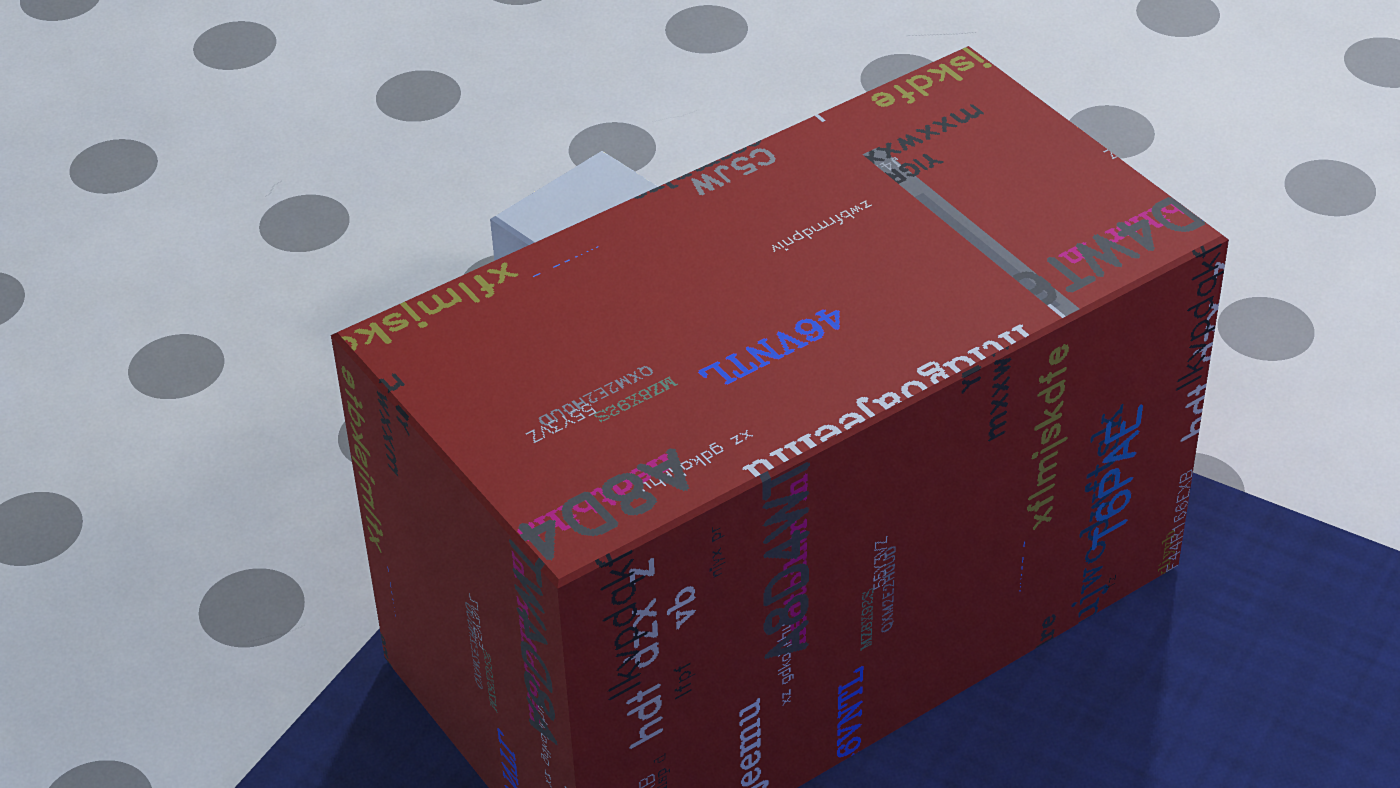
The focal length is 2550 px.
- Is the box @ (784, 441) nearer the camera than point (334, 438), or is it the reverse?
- the box @ (784, 441)
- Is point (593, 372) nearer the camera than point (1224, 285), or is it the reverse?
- point (593, 372)
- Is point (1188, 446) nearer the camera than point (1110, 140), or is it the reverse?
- point (1188, 446)
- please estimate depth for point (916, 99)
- 17.1 inches
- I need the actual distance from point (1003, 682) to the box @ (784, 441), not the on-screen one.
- 3.5 inches
